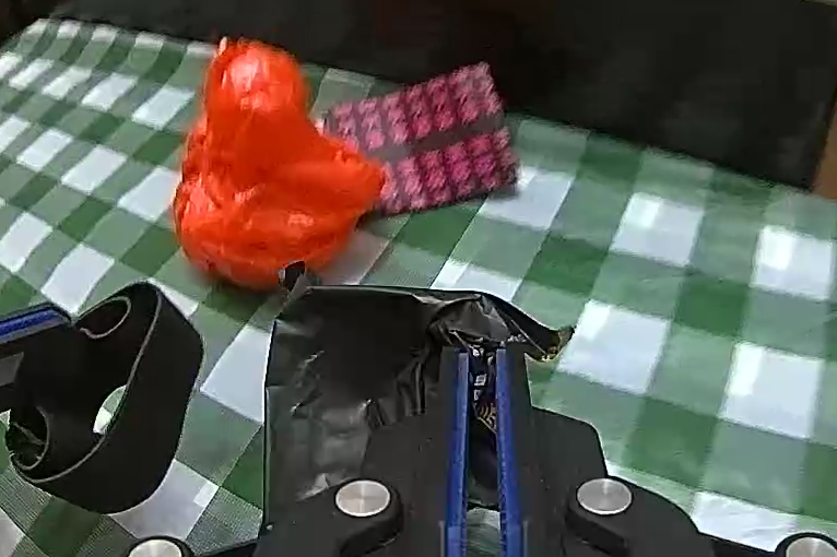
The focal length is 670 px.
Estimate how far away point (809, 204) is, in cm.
26.3
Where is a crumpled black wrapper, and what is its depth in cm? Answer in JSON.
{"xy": [361, 365], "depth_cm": 13.2}
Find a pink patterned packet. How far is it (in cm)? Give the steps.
Location: (426, 146)
Edge pixels: (404, 86), (440, 208)
Apparent size = √((440 - 404)² + (208 - 86)²) = 127 px
Physical size ≈ 5.5 cm
Depth = focal length · physical size / apparent size = 670 · 5.5 / 127 = 29.0 cm
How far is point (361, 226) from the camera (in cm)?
28.0
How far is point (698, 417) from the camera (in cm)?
20.3
